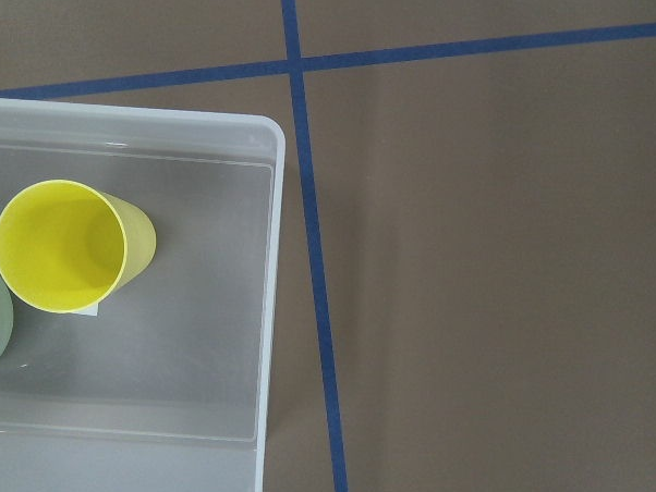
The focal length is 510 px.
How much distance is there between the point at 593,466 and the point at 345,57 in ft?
1.180

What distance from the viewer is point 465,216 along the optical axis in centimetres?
37.3

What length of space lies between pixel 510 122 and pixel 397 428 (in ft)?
0.795

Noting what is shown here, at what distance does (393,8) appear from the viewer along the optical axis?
365 mm

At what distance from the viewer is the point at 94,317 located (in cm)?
37.6

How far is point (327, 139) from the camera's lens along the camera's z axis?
1.214 ft

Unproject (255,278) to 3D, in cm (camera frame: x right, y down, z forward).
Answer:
(-5.4, 2.4, 37.5)

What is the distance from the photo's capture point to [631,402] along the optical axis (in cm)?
38.1

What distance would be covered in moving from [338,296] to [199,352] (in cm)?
11.1

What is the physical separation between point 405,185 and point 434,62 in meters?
0.091

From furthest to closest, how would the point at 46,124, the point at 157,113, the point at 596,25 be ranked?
1. the point at 596,25
2. the point at 46,124
3. the point at 157,113

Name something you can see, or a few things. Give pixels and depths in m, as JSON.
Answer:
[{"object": "cup", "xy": [64, 247], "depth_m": 0.347}]

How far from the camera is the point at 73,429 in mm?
379

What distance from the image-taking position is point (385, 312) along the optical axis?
37.7cm

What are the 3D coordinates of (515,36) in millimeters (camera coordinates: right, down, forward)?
(137, -152, 367)

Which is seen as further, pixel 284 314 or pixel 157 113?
pixel 284 314

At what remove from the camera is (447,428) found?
0.382 meters

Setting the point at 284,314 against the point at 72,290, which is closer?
the point at 72,290
